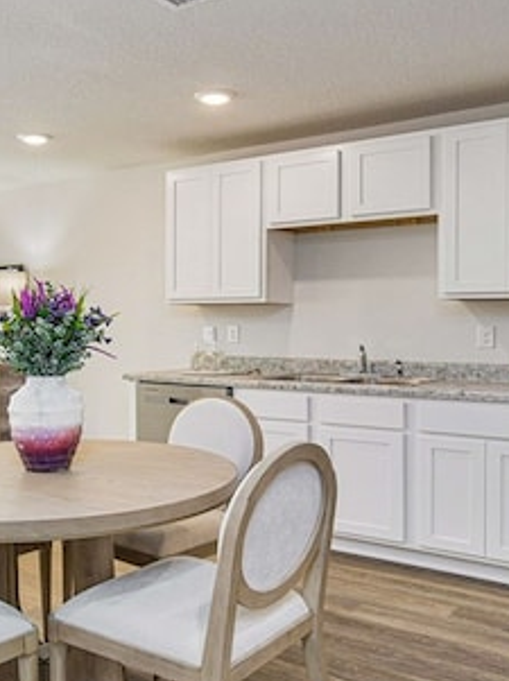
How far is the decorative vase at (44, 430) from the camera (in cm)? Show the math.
Edges: (44, 376), (44, 473)
Physical size ≈ 28.5 cm
Size in pixels = 473 - 376 = 97 px
Focal length ≈ 760 px
Distance = focal length · physical size / size in pixels = 760 · 28.5 / 97 = 223.3 cm
